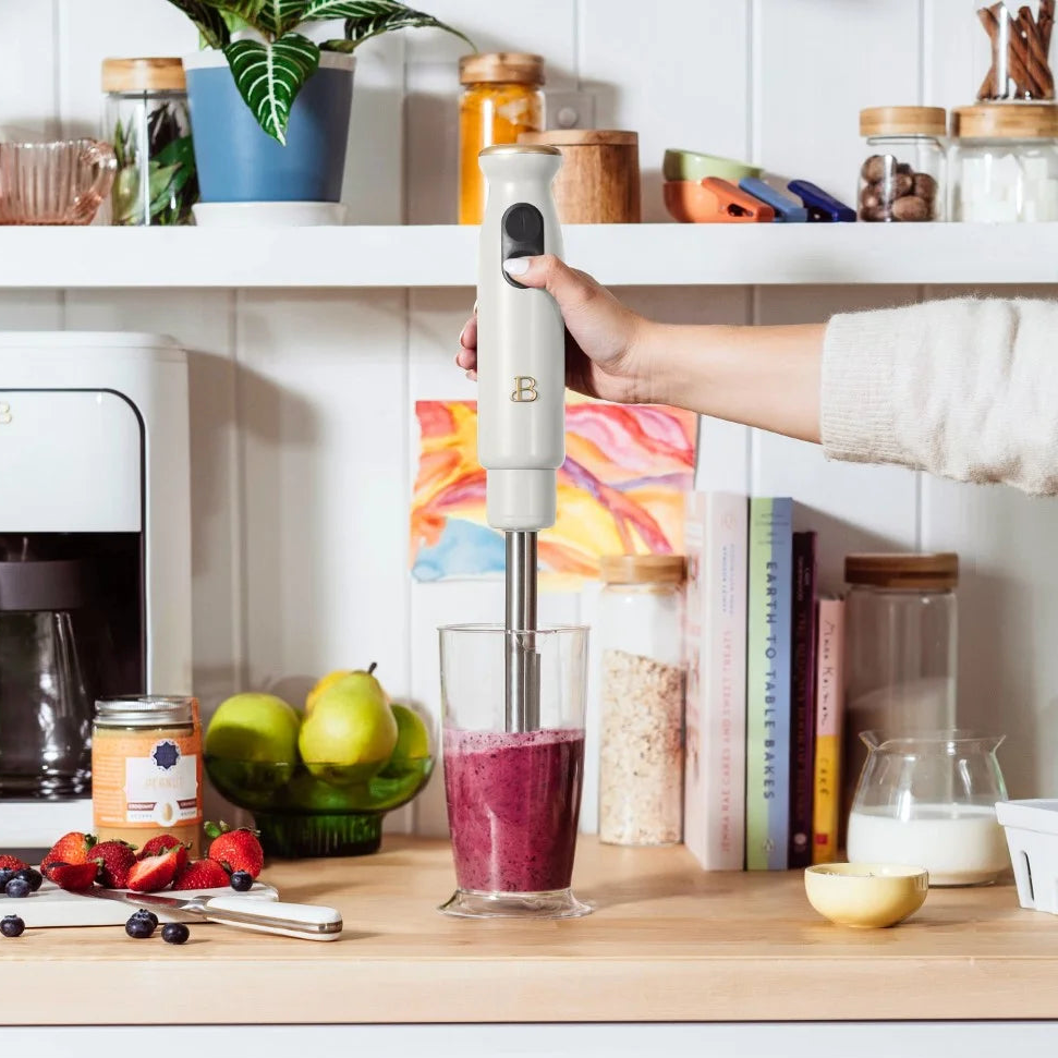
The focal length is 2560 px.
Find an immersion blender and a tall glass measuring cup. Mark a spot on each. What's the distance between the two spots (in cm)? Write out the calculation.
Immersion blender: at (520, 393), depth ≈ 137.1 cm
Tall glass measuring cup: at (513, 774), depth ≈ 138.2 cm
Offset across the image ≈ 20.4 cm
Depth offset = 138.2 − 137.1 = 1.1 cm
Total distance = √(offset across the image² + depth offset²) = √(20.4² + 1.1²) = 20.4 cm
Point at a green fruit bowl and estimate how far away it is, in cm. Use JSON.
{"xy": [319, 803], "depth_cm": 157.0}
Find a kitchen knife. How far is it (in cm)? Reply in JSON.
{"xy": [244, 913], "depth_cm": 135.3}
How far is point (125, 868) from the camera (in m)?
1.41
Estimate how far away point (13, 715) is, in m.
1.56
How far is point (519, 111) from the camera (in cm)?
160.5
